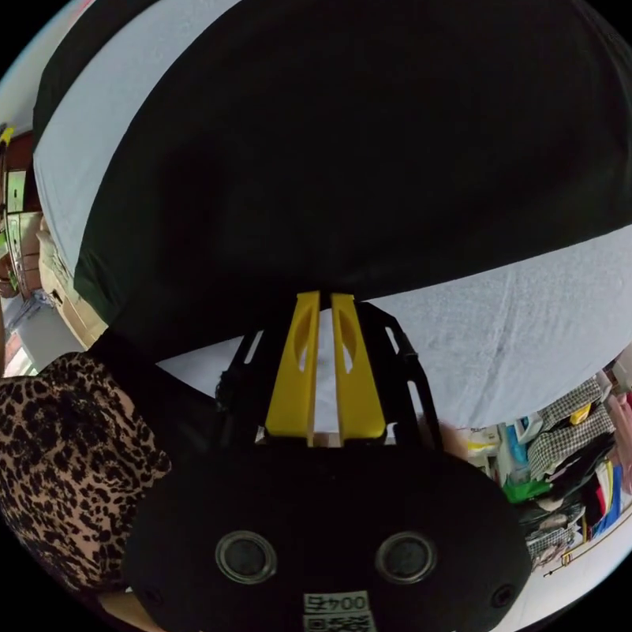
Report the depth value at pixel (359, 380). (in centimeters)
I'd say 7.6 centimeters.
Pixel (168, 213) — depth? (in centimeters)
Depth: 14.4 centimeters.
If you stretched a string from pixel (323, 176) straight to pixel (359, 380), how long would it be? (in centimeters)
~12.4 centimeters
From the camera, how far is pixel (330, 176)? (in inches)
It's roughly 4.9 inches from the lens.
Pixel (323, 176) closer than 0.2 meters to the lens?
yes
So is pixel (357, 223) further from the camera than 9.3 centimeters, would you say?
yes
